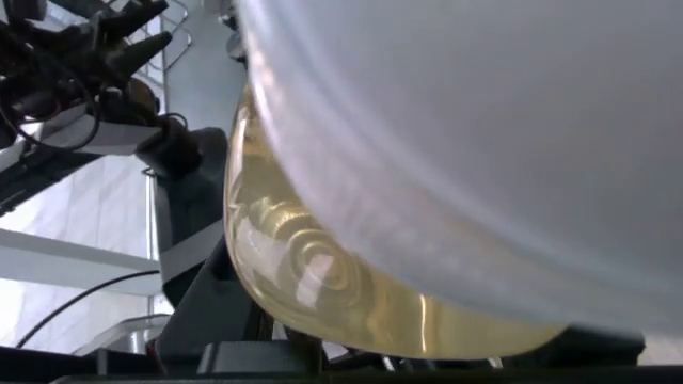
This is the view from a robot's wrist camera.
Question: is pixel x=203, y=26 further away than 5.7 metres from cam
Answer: No.

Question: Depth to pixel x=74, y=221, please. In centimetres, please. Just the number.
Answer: 224.4

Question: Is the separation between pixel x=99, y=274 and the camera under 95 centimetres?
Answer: No.

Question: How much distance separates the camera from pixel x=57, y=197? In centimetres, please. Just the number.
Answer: 245.9

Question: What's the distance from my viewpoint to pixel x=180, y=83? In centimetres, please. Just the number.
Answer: 255.0

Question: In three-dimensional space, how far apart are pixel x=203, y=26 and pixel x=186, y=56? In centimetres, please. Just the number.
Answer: 28.8

